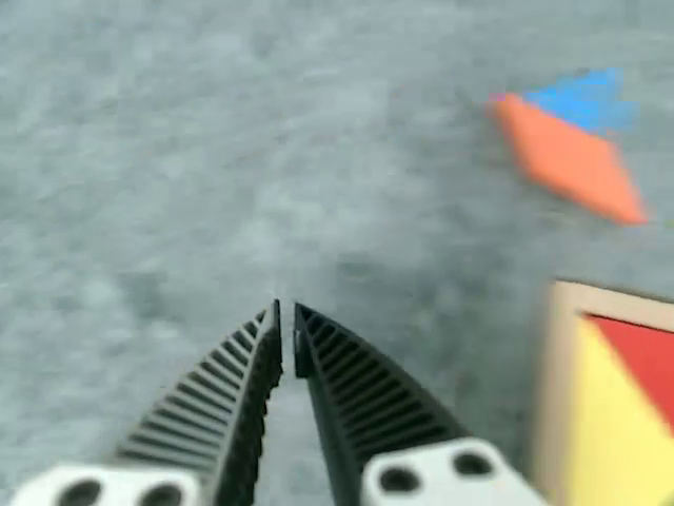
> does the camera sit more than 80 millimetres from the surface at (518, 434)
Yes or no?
Yes.
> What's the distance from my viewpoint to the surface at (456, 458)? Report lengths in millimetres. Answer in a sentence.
Measured from the camera, the surface at (456, 458) is 75 millimetres away.
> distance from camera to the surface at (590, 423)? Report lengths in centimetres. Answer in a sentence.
The surface at (590, 423) has a depth from the camera of 17.8 centimetres.
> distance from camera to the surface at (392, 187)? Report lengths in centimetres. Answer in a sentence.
The estimated depth of the surface at (392, 187) from the camera is 19.3 centimetres.
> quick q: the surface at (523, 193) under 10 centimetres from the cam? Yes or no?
No.
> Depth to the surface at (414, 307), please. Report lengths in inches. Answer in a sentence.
The distance from the camera to the surface at (414, 307) is 7.4 inches.
